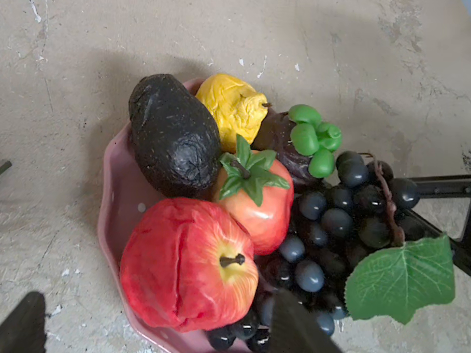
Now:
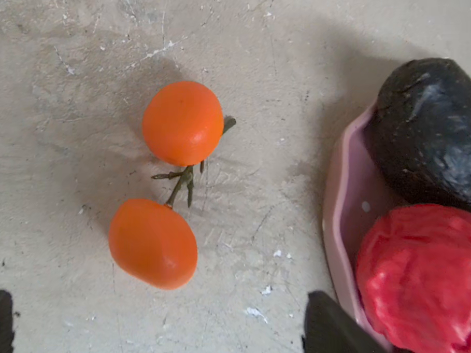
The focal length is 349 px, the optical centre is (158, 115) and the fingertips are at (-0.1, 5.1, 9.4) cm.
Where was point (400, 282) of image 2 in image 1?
[136, 271]
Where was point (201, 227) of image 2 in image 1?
out of view
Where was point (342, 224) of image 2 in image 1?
[106, 232]
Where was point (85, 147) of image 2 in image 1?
out of view
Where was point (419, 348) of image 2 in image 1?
[162, 322]
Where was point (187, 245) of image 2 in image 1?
out of view
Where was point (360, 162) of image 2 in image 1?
[129, 170]
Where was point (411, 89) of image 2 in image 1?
[140, 99]
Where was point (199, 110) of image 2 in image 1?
out of view
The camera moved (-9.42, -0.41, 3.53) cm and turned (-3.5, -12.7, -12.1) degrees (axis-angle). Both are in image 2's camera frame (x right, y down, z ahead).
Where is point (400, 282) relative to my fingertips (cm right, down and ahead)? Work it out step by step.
Match in image 1: (136, 271)
Lens distortion: small
With the camera's turn undone = (136, 271) rotated by (3.5, 12.7, 12.1) degrees = (183, 246)
Shift in x = 183 − 400 = -217 px
Pixels from centre = 183 − 158 = 25 px
Depth = (focal length × move right − pixels from centre × move ahead) / shift = (349 × (-9.42) − 25 × 3.53) / (-217) = (-3287.58 − 88.25) / (-217) = -3375.83 / (-217) = 15.6 cm
Right of the camera ≈ 10.8 cm
Down from the camera ≈ 7.0 cm
Offset = (right, down, depth) − fingertips = (10.8, 7.0, 15.6) − (-0.1, 5.1, 9.4) = (10.9, 1.9, 6.2) cm
If I closed now, would that point be between the fingertips? no
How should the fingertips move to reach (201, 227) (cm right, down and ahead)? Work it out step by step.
Match in image 1: out of view, so can't triangulate
Estimated depth ≈ 19.4 cm
Right of the camera ≈ 2.4 cm
Down from the camera ≈ 5.8 cm
Offset = (right, down, depth) − fingertips = (2.4, 5.8, 19.4) − (-0.1, 5.1, 9.4) = (2.5, 0.7, 10.0) cm
If I closed now, would that point be between the fingertips? no
